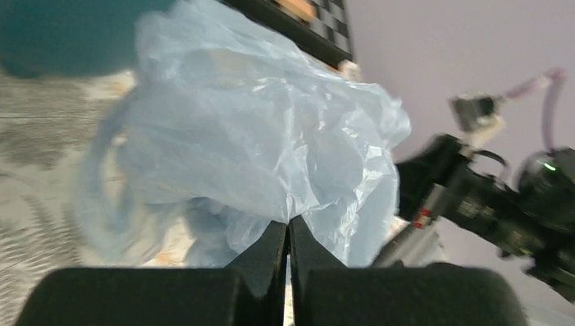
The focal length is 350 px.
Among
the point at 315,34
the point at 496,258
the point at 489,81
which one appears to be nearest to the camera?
the point at 315,34

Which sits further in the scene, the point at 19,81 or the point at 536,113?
the point at 536,113

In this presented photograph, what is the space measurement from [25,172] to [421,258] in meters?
0.687

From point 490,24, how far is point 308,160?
2.224 ft

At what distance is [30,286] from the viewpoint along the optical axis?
270 mm

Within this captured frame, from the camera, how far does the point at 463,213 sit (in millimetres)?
361

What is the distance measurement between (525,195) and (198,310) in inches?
15.28

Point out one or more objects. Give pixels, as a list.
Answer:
- film (257, 132)

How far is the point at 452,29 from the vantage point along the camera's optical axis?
70.4cm

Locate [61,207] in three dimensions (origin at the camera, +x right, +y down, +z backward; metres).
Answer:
(-0.192, 0.038, -0.300)

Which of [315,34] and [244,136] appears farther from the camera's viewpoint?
[315,34]

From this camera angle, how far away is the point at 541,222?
1.088 ft

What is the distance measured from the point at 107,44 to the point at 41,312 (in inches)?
11.26

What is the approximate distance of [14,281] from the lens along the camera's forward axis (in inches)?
10.40

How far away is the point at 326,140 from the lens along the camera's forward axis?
6.66 inches

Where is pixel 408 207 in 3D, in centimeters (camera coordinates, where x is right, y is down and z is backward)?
(12.8, 4.7, -36.9)

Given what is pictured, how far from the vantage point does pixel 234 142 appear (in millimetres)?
150

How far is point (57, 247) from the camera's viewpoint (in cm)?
28.9
